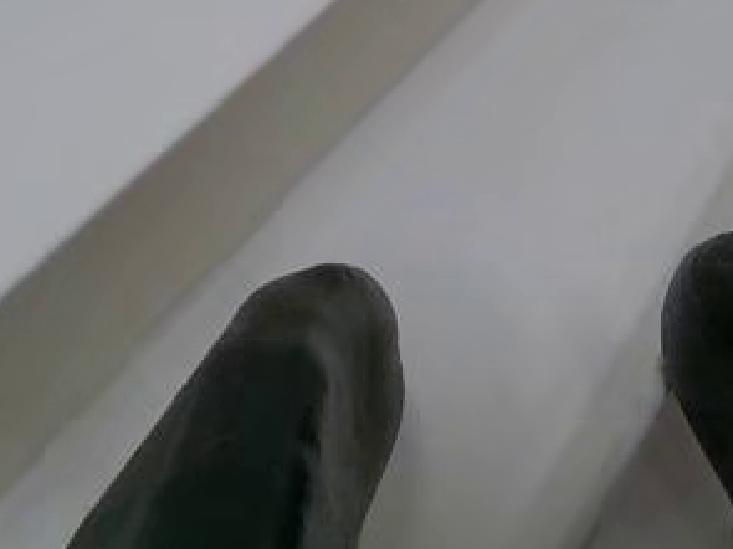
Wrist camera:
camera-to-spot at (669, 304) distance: 99 millimeters.
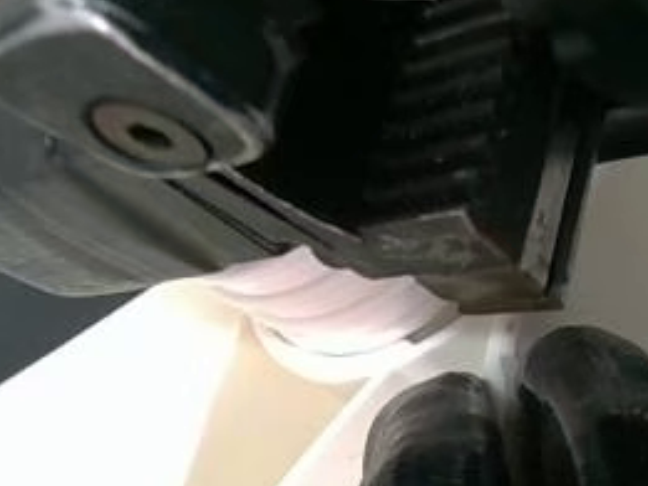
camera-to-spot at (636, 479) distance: 64 millimeters.
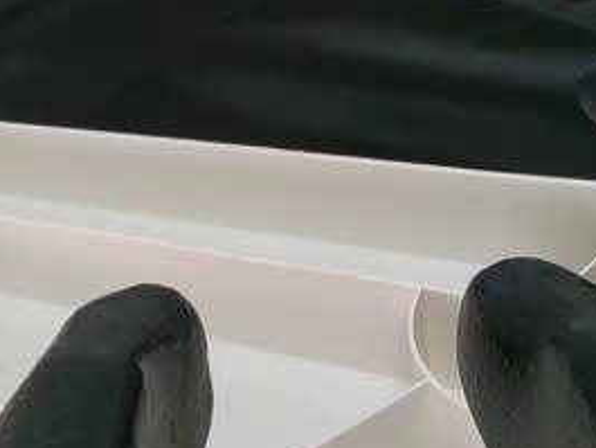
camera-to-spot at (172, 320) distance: 90 millimeters.
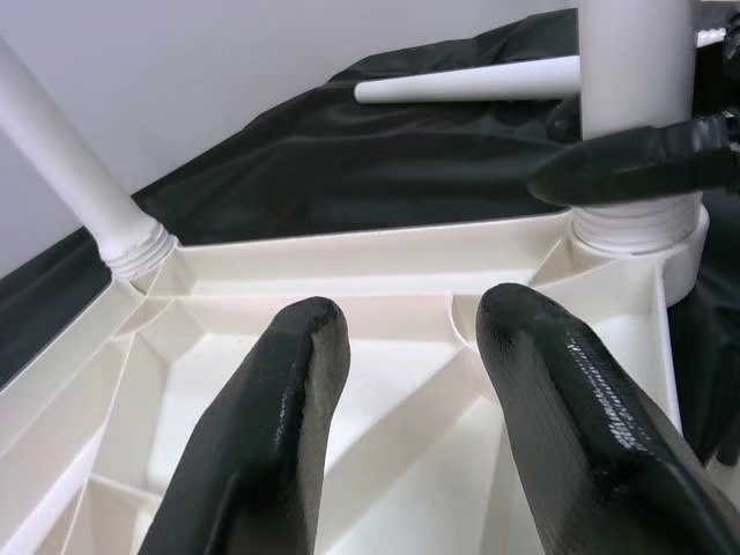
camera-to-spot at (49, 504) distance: 228 millimeters.
